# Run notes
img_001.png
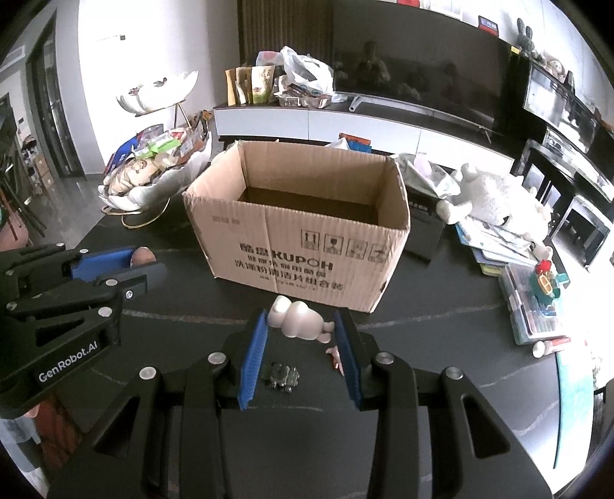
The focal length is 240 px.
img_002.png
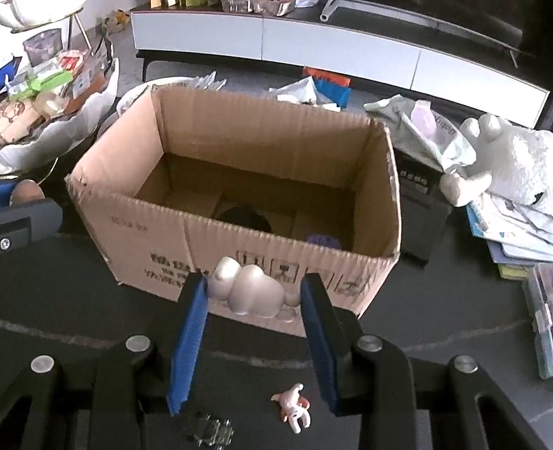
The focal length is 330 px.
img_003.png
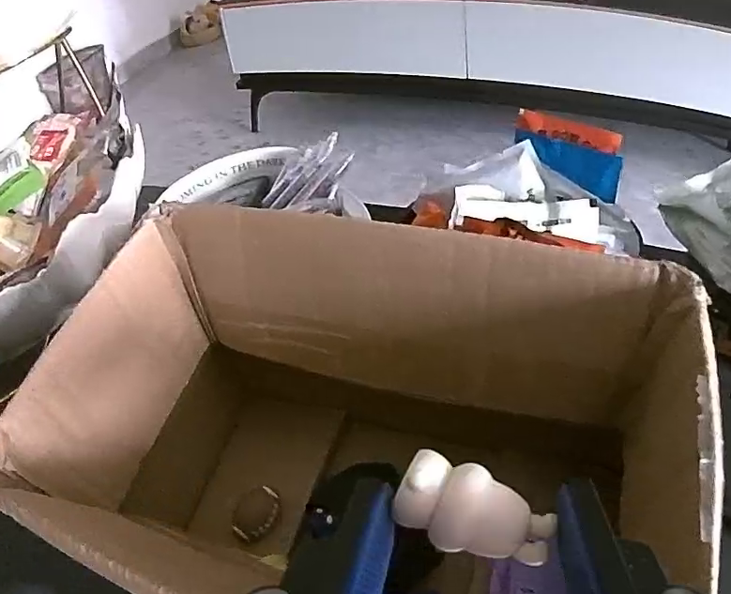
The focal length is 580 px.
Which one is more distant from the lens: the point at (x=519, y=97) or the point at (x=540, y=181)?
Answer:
the point at (x=519, y=97)
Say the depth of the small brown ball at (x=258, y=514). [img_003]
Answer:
roughly 28.6 cm
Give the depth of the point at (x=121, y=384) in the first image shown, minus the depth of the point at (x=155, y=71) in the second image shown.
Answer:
-131.5 cm
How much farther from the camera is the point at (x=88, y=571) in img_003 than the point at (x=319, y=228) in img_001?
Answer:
8.5 cm
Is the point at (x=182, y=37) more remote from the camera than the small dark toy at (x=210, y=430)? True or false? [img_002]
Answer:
true
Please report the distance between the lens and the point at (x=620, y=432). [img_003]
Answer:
roughly 21.1 cm
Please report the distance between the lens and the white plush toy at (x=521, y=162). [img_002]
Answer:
roughly 34.1 cm
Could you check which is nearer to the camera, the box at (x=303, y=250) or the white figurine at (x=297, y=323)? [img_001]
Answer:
the white figurine
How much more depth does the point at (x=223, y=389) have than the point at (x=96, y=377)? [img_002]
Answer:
roughly 19.6 cm
